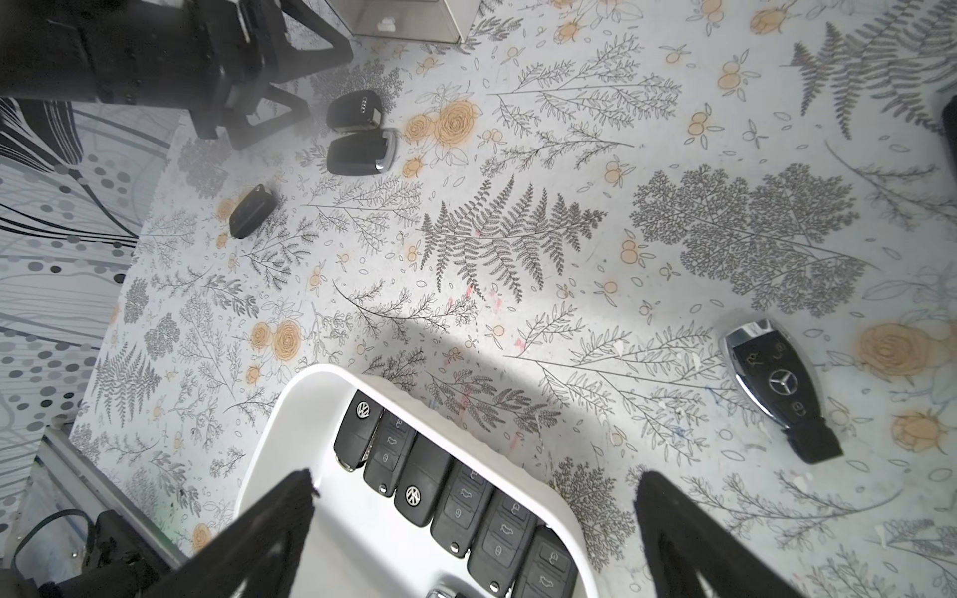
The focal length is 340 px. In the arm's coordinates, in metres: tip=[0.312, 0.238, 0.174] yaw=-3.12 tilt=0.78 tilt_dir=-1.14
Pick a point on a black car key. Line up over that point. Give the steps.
Black car key: pixel (466, 493)
Spot straight below the gripper: (557, 429)
Offset right in the image ≈ -0.063 m
Offset up in the image ≈ -0.041 m
Image right, in the arm's axes = (cos(yaw), sin(yaw)) = (cos(-3.12), sin(-3.12)) = (-1.000, -0.022)
Image up, in the arm's axes = (-sin(yaw), cos(yaw)) = (0.022, -1.000)
Move = offset right × image right + offset up × image up = -0.063 × (-1.000, -0.022) + (-0.041) × (0.022, -1.000) = (0.062, 0.042) m
Target = tip + move = (0.312, 0.238) + (0.062, 0.042) = (0.374, 0.280) m
Length of the move = √(0.062² + 0.042²) = 0.075 m
Lined up to begin with (within 0.02 m)? 0.075 ≥ 0.02, so no
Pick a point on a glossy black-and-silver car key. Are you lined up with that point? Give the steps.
Glossy black-and-silver car key: pixel (772, 376)
Spot straight below the gripper: (557, 429)
Offset right in the image ≈ 0.123 m
Offset up in the image ≈ 0.033 m
Image right, in the arm's axes = (cos(yaw), sin(yaw)) = (cos(-3.12), sin(-3.12)) = (-1.000, -0.022)
Image up, in the arm's axes = (-sin(yaw), cos(yaw)) = (0.022, -1.000)
Move = offset right × image right + offset up × image up = 0.123 × (-1.000, -0.022) + 0.033 × (0.022, -1.000) = (-0.122, -0.036) m
Target = tip + move = (0.312, 0.238) + (-0.122, -0.036) = (0.190, 0.202) m
Length of the move = √((-0.122)² + (-0.036)²) = 0.127 m
Lined up (within 0.02 m)? 0.127 ≥ 0.02, so no
